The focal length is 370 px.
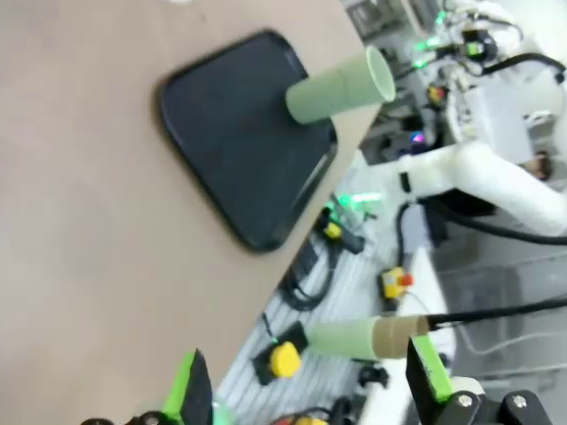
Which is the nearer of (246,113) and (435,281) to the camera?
(246,113)

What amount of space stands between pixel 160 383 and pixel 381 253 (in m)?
0.908

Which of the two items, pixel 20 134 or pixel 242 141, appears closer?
pixel 20 134

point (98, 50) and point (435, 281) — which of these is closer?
point (98, 50)

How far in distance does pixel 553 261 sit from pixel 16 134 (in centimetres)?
386.9

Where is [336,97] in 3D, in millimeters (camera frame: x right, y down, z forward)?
(78, -173, 537)

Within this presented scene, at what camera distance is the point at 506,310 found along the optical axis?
595 millimetres

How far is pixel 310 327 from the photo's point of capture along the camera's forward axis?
2.527ft

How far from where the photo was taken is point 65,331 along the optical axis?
0.882 feet

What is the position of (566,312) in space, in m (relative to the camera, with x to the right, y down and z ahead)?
(2.317, 0.803, 2.337)

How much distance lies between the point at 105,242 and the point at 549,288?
3665 mm

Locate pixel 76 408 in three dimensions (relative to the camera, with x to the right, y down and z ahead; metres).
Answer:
(-0.180, 0.169, 0.256)

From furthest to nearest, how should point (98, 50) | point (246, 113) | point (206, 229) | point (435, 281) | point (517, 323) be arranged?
point (517, 323) > point (435, 281) > point (246, 113) > point (206, 229) > point (98, 50)

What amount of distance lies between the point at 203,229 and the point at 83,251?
148 millimetres

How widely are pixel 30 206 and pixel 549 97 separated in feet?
15.502

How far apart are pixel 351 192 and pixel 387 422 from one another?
65.4 cm

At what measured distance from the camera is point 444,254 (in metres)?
3.740

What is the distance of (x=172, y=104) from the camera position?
0.404 metres

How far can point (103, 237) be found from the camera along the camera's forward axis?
31.7 cm

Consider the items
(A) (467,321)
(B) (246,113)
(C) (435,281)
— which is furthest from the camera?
(C) (435,281)

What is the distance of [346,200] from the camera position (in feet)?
3.160

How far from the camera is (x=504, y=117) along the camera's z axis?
203.3 cm

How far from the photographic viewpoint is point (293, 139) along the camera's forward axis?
1.922ft
